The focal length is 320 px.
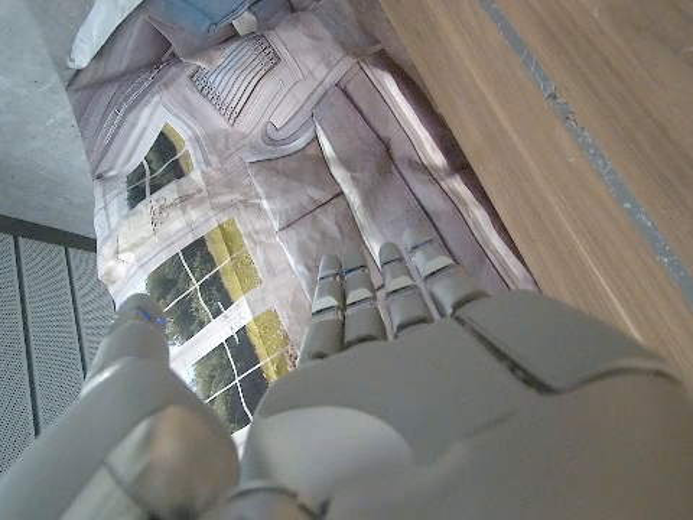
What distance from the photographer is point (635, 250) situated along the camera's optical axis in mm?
286

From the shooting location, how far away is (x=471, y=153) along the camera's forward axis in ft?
1.809

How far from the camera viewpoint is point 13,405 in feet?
3.242

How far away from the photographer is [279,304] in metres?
0.583

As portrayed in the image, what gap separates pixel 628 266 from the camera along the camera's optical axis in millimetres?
304

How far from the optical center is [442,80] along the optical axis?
54.0cm

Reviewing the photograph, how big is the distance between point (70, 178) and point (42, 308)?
0.480 meters

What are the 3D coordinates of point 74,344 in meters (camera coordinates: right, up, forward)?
(-1.102, -0.314, 1.224)

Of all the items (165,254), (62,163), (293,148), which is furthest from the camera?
(62,163)

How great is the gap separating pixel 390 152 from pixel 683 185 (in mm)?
488

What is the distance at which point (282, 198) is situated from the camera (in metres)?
0.650

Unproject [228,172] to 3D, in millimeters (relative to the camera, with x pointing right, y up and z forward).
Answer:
(-267, 180, 711)

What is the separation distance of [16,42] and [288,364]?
1.073 m

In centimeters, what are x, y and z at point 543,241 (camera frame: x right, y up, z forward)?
(25.8, 2.1, 44.2)

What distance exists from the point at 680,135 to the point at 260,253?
1.796 feet

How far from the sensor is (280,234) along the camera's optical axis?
617 mm

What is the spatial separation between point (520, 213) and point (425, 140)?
23.3 centimetres

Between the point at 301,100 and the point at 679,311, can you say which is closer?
the point at 679,311

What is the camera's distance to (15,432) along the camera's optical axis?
3.170 feet

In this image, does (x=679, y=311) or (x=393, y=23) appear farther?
(x=393, y=23)

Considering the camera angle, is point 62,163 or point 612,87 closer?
point 612,87

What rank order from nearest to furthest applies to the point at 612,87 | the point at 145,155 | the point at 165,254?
the point at 612,87 < the point at 165,254 < the point at 145,155

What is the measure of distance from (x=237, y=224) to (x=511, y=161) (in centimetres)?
48.2
